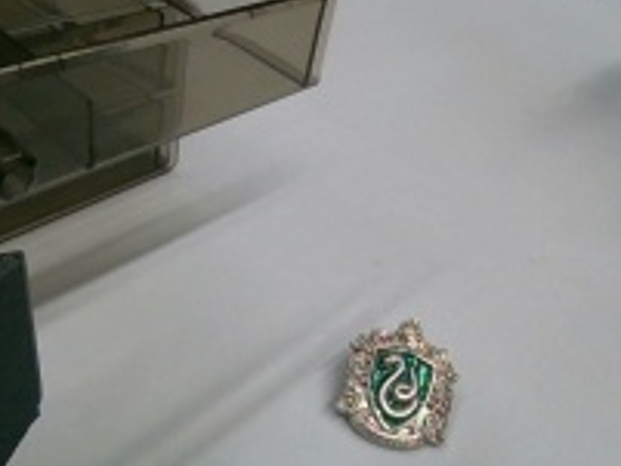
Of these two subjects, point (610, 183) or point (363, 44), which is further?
point (363, 44)

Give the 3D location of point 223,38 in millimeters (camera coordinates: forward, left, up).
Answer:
(157, 20, 46)

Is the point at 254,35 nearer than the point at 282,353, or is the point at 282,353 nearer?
the point at 254,35

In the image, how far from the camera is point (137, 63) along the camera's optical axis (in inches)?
5.54

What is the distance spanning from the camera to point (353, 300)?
0.237 metres

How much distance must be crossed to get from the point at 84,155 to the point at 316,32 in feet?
0.245

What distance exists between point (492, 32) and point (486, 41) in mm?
19

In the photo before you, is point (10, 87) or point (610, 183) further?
point (610, 183)

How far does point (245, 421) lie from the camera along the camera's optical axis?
19.2cm

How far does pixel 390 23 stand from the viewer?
43.7 cm

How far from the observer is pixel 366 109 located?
344 millimetres

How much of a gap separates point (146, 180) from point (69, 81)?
138mm

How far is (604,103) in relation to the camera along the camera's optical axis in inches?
15.86

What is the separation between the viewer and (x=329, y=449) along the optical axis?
19.0 cm

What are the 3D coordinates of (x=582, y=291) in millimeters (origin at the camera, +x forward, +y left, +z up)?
(264, -107, -23)

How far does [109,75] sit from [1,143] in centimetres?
2.7

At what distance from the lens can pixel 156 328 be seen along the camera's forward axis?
0.693 feet
